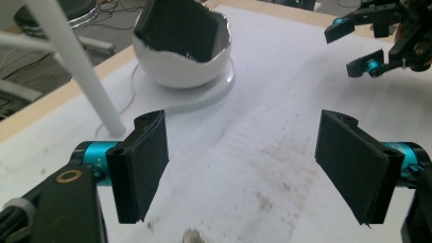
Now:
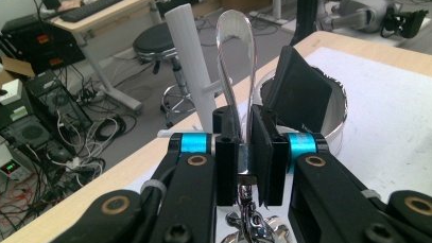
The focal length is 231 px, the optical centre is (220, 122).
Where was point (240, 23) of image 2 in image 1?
out of view
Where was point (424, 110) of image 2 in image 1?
[302, 48]
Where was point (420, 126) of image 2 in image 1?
[300, 60]
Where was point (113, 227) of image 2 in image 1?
on the gripper
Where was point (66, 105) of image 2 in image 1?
out of view
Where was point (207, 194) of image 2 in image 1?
on the gripper
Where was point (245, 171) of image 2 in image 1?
moved
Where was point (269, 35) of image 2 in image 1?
hidden
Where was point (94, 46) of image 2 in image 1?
out of view
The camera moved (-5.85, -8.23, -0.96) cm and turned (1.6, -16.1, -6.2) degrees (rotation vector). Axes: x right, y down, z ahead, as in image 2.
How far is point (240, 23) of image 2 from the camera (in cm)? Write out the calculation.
In image 1: out of view, so can't triangulate
Depth ≈ 13.4 cm
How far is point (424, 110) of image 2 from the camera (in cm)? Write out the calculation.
In image 1: (302, 48)
Lens distortion: small
Corrected for the turn = (302, 48) rotated by (-1.6, 16.1, 6.2) degrees = (393, 58)
Disparity in y = 58 − 110 = -52 px
Pixels from centre = 58 − 122 = -64 px
Depth = (focal length × move down − pixels from centre × move ahead) / disparity = (231 × (-8.23) − (-64) × (-0.96)) / (-52) = (-1901.13 − 61.44) / (-52) = -1962.57 / (-52) = 37.7 cm
